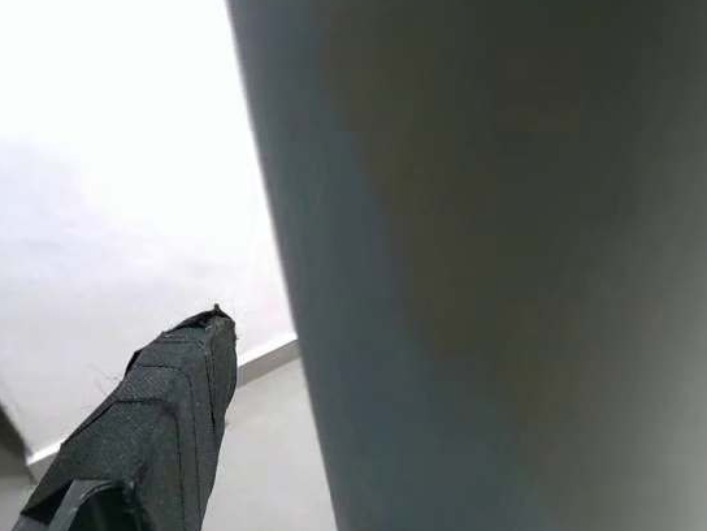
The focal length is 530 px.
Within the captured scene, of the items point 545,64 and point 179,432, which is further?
point 179,432

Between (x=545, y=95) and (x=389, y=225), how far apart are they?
0.023m

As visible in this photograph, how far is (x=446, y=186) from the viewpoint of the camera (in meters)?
0.059

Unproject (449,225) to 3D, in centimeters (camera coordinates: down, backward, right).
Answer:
(-0.5, -6.1, 1.1)

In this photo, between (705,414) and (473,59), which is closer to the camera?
(473,59)

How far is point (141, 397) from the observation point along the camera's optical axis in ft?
0.232

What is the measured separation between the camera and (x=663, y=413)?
0.211 feet

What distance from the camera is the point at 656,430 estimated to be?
2.56 inches

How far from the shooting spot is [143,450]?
2.46 inches

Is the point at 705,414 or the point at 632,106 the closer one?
the point at 632,106

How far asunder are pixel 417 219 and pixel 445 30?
0.020 m

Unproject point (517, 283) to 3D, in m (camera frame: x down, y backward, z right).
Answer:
(0.002, -0.061, 0.019)

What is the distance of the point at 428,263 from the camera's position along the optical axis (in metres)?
0.064

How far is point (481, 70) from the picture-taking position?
50mm

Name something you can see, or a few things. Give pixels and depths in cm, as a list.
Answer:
- leg [537,277]: 5.8 cm

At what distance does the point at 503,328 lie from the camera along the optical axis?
64 millimetres
